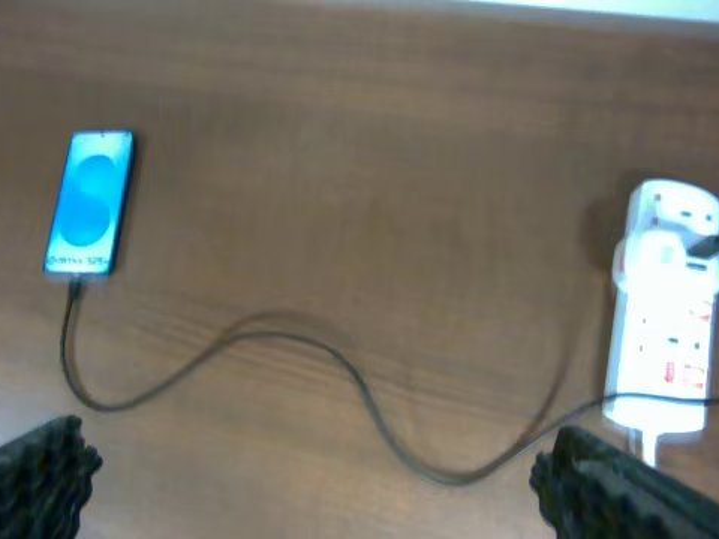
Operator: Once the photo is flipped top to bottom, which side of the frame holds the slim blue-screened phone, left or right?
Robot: Left.
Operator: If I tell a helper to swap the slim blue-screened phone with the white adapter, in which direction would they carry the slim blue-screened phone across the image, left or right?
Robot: Right.
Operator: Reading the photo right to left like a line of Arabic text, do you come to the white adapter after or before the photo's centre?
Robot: Before.
